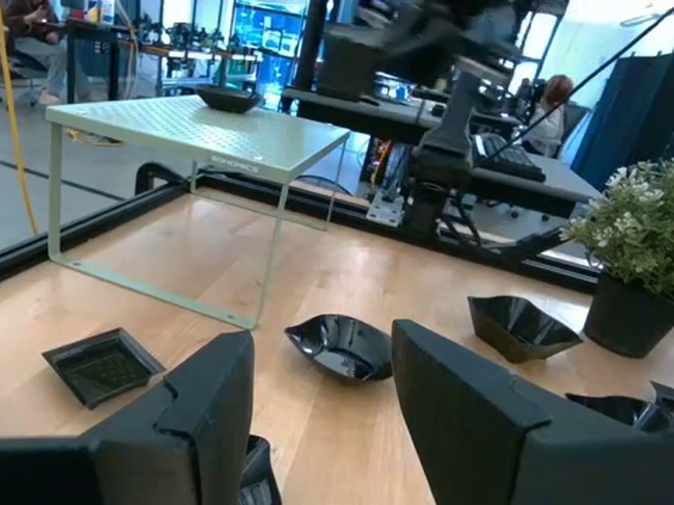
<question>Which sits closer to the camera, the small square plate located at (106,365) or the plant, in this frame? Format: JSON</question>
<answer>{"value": "small square plate"}</answer>
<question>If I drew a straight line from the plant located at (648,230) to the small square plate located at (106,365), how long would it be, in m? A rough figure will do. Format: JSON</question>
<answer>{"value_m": 0.49}</answer>
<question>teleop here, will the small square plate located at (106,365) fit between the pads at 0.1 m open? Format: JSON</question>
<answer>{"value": true}</answer>
